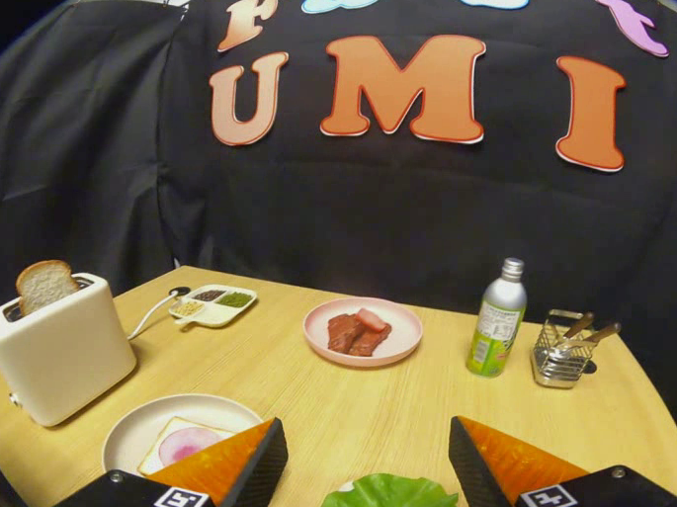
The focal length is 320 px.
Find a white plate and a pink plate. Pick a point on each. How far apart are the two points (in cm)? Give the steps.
White plate: at (159, 417), depth ≈ 28.8 cm
Pink plate: at (394, 350), depth ≈ 47.4 cm
Gap in the image plane ≈ 28.6 cm
Depth gap = 47.4 − 28.8 = 18.6 cm
Total distance = √(gap in the image plane² + depth gap²) = √(28.6² + 18.6²) = 34.1 cm
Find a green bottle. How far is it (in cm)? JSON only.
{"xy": [497, 320], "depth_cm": 39.0}
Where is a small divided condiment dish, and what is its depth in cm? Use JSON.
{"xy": [214, 304], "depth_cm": 58.0}
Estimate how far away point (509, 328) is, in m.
0.389
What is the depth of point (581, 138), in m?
0.475
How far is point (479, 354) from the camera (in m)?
0.414
